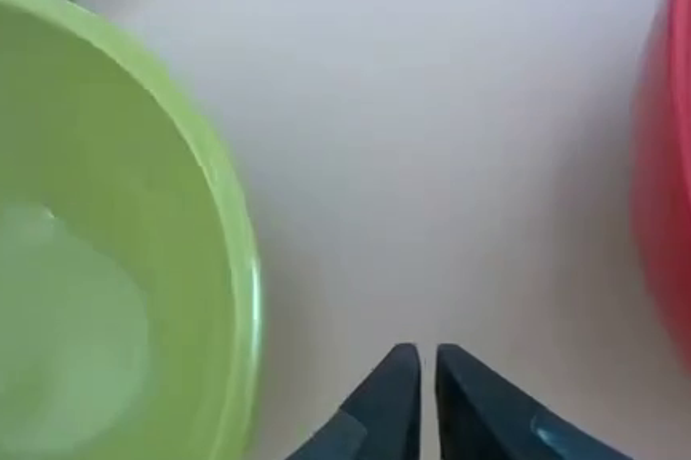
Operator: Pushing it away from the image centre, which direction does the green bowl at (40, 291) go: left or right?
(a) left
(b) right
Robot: (a) left
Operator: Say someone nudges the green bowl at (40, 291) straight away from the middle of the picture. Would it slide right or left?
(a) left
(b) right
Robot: (a) left
